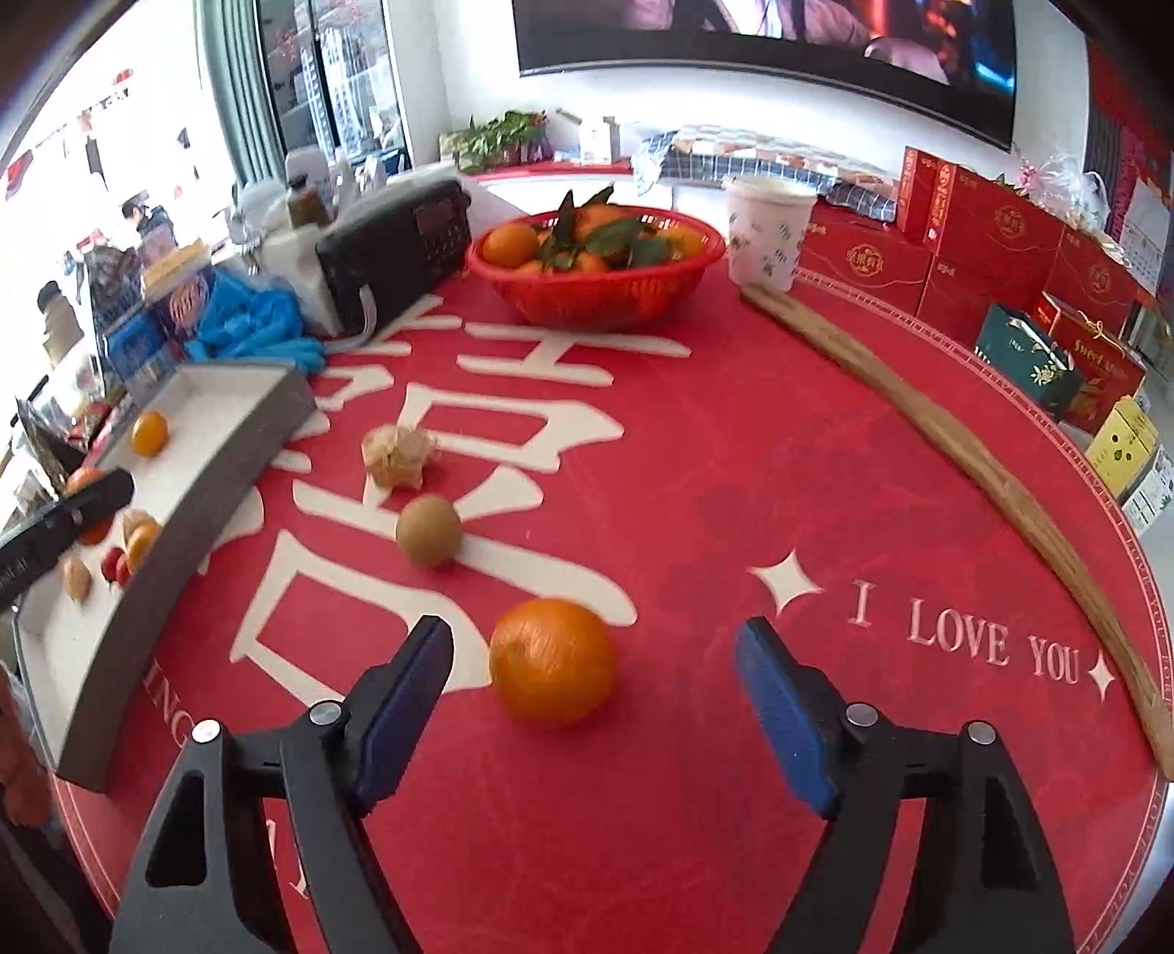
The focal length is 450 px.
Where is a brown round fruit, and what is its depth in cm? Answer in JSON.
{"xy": [428, 530], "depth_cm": 15.5}
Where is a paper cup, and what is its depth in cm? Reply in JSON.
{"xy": [767, 235], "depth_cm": 26.0}
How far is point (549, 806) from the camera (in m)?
0.11
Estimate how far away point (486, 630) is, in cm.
15.1
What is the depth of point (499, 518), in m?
0.18
